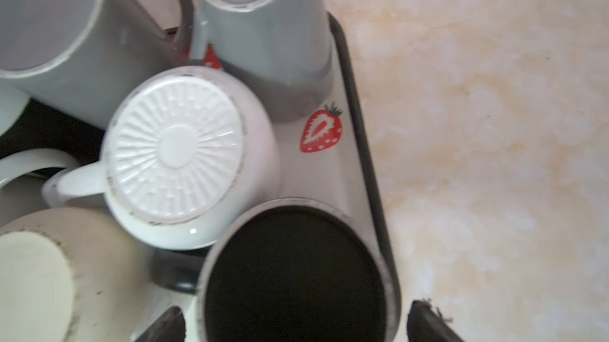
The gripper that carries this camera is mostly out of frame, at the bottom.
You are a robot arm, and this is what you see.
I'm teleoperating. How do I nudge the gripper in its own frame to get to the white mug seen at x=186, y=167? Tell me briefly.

That's 5.2cm to the left, 2.6cm up and 5.7cm forward.

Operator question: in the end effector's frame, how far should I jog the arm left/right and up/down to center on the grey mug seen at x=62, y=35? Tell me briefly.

Move the gripper 10.4cm to the left and 8.1cm up.

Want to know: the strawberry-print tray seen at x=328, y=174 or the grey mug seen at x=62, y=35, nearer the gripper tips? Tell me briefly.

The nearer one: the strawberry-print tray.

